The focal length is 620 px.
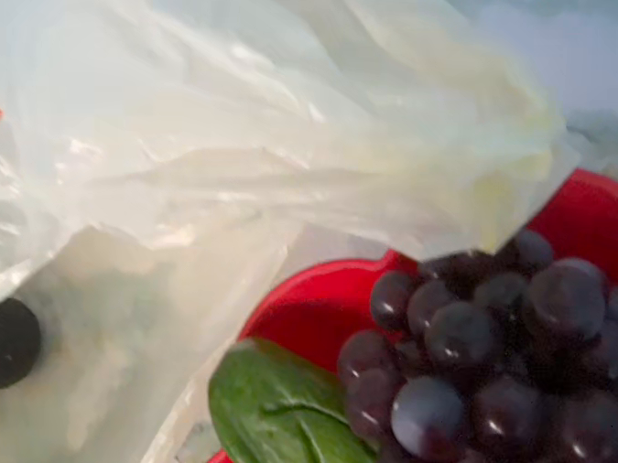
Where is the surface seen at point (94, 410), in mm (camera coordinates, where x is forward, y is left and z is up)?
(320, 114, -91)

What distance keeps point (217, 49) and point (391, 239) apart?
0.06 meters

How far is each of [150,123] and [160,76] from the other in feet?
0.03

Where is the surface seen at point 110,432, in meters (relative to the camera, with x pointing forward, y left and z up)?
(0.313, 0.103, -0.099)

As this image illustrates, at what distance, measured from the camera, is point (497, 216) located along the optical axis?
0.440 ft

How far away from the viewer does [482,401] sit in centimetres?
14.2

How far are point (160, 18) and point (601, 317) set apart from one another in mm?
121

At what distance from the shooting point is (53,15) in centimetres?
16.0

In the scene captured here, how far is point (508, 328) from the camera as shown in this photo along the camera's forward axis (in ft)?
0.52

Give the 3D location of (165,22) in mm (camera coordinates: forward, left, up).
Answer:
(141, 33, 44)

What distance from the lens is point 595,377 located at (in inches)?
5.91

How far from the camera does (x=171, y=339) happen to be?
0.30 meters

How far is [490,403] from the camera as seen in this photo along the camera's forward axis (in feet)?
0.46

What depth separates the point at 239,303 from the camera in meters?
0.29

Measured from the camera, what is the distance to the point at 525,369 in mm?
159

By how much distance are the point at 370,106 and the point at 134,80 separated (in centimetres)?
5.6

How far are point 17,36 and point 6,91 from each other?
0.01m
